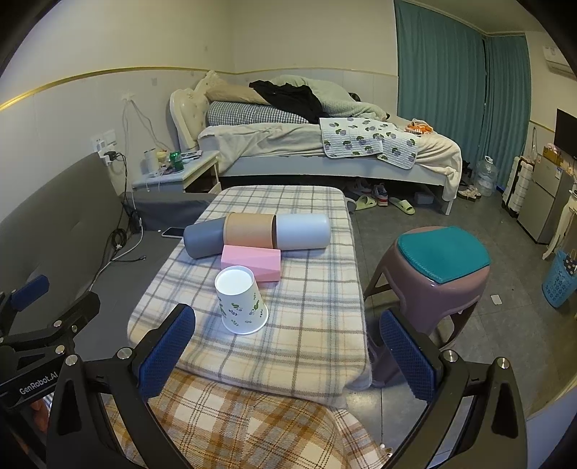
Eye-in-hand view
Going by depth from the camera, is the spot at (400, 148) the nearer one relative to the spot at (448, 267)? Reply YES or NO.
NO.
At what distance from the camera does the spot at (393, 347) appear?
It's roughly 0.09 metres from the lens.
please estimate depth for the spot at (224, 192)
I'd say 0.70 metres.
